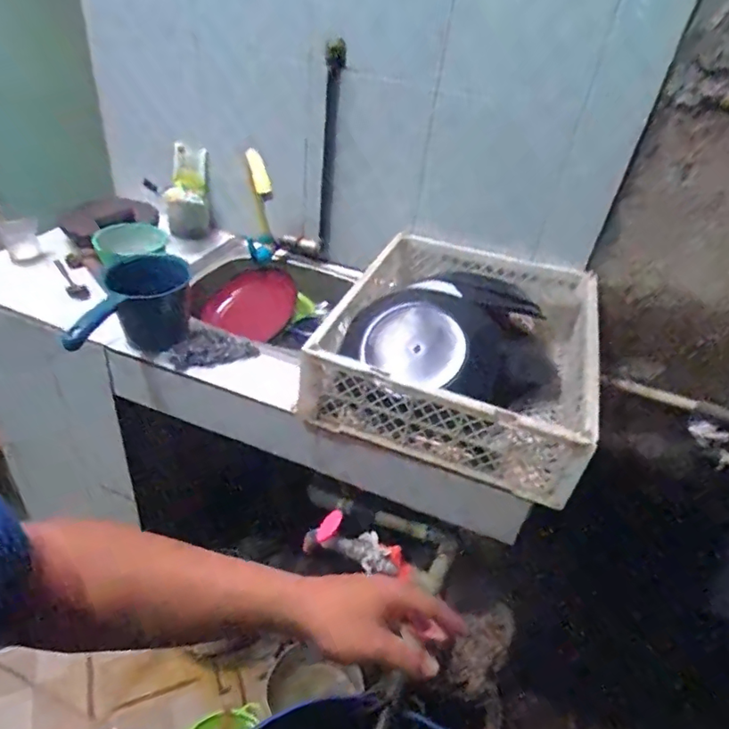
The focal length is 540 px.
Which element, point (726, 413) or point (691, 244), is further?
point (726, 413)

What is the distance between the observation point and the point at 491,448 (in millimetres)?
738

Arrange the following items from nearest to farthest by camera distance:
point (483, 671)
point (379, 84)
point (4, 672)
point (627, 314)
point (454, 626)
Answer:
point (454, 626)
point (483, 671)
point (379, 84)
point (627, 314)
point (4, 672)

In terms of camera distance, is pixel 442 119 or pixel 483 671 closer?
pixel 483 671

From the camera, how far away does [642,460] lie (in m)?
1.204

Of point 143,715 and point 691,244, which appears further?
point 143,715

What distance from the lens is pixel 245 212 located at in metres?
1.343

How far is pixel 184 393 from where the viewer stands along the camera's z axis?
907mm

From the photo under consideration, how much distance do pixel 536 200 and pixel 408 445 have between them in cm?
70.1

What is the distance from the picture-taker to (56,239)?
118.2 cm

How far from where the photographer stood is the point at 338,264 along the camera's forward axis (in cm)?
125.4

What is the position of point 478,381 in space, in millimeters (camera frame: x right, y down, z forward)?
(196, 30, 926)

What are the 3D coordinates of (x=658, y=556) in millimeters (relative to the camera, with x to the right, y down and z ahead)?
(657, 430, 1198)

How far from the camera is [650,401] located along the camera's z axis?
1.149 meters

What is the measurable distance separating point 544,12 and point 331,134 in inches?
17.05

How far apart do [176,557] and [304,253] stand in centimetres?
91.9

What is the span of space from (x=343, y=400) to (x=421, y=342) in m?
0.145

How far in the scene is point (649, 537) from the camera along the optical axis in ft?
4.032

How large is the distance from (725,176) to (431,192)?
0.532m

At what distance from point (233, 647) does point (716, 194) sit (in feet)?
4.806

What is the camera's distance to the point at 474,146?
1.097 meters

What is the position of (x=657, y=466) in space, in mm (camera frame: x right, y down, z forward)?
(657, 229, 1202)

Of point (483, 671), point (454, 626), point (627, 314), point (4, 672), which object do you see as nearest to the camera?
point (454, 626)
